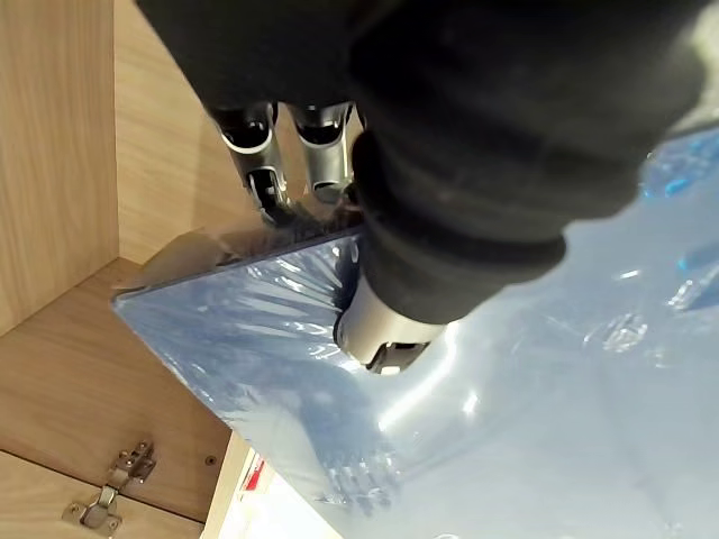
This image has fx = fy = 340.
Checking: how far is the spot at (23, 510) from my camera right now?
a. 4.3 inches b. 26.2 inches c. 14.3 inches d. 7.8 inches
c. 14.3 inches
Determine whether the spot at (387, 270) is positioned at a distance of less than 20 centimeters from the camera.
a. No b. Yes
b. Yes
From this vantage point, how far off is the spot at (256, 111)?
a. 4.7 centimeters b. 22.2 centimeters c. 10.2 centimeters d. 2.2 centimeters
c. 10.2 centimeters
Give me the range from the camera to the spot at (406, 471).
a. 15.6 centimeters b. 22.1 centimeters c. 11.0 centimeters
a. 15.6 centimeters
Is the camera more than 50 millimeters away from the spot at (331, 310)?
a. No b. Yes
b. Yes
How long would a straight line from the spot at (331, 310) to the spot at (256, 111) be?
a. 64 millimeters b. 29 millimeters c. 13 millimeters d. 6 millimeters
a. 64 millimeters
